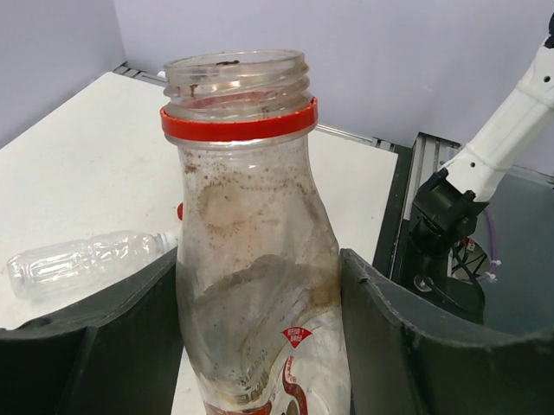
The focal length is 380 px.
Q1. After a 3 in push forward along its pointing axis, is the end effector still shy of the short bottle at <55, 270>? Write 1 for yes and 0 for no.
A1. 1

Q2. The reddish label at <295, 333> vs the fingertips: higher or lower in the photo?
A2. The reddish label at <295, 333> is lower in the photo.

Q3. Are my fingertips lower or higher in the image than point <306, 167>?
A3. The fingertips are lower in the image.

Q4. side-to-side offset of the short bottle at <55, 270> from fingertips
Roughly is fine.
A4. About 11 in left.

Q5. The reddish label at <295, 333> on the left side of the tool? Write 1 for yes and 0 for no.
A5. 0

